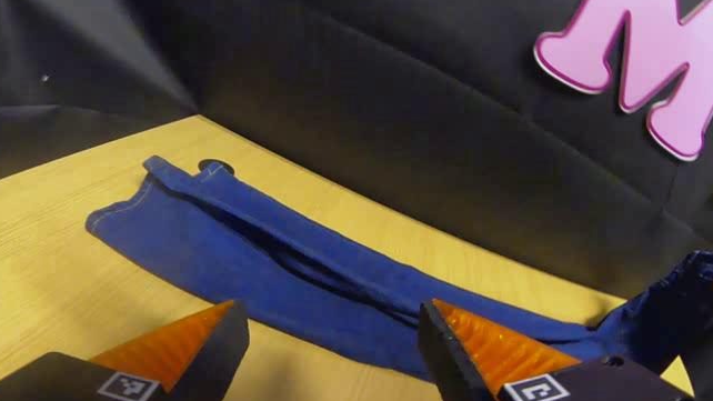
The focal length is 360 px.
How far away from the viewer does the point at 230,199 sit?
1.465ft

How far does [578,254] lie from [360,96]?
0.51 m

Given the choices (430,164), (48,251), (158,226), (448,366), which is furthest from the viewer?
(430,164)

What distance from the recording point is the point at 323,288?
398mm

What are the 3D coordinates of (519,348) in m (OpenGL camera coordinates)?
(0.057, -0.061, -0.106)

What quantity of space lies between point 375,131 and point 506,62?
217 millimetres

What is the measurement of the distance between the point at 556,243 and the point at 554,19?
425 mm

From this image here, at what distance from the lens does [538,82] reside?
1.280 ft

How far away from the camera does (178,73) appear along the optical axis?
1.705 feet

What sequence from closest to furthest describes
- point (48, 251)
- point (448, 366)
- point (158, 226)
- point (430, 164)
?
1. point (448, 366)
2. point (48, 251)
3. point (158, 226)
4. point (430, 164)

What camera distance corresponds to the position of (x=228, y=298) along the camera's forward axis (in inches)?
12.93

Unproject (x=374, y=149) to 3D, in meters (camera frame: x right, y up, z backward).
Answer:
(0.028, 0.086, -0.528)

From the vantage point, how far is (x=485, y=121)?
1.465ft

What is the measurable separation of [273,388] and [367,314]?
150 mm

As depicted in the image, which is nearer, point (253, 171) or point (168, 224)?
point (168, 224)

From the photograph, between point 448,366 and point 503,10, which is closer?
point 448,366

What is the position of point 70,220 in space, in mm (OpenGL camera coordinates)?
(-312, -41, -300)

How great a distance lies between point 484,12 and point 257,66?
0.33 m

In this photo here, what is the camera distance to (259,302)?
34.2 centimetres

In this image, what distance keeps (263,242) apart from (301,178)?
0.20 meters

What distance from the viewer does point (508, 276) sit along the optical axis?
577 mm

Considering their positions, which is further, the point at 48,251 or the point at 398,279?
the point at 398,279

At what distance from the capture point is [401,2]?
1.166 ft
